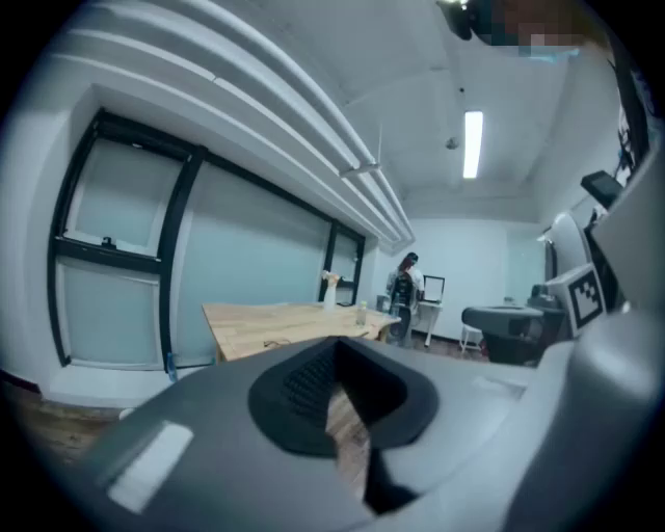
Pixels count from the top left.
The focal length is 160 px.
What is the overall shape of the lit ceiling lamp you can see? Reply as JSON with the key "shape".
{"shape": "rectangular"}

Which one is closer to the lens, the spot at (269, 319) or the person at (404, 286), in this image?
The spot at (269, 319)

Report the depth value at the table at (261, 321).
0.78 m

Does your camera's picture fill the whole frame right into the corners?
No, the corners are dark because of the round fisheye view.

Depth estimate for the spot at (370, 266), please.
2.79 m

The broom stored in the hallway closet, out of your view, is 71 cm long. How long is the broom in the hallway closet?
71 cm long

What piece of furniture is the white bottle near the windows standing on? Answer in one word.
Table

